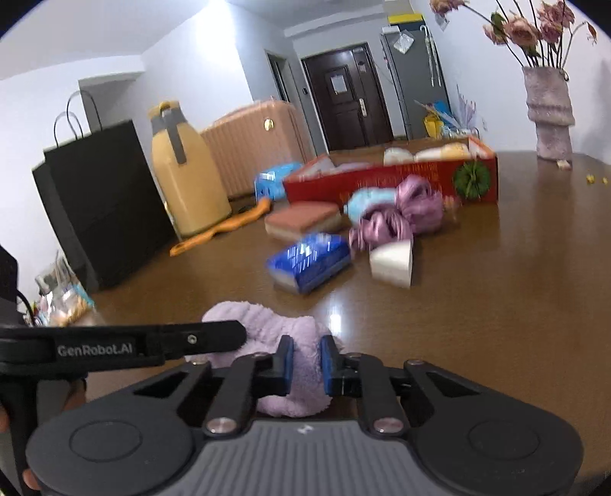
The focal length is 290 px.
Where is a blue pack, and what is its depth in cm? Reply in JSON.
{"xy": [310, 262], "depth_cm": 26.8}
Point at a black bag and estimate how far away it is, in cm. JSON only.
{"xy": [109, 219], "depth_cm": 48.1}
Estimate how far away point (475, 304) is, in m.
0.19
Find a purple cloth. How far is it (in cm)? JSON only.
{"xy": [416, 212], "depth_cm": 28.7}
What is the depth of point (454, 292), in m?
0.21
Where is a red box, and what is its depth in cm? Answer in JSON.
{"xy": [334, 188], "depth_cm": 41.5}
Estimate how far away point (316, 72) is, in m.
3.93
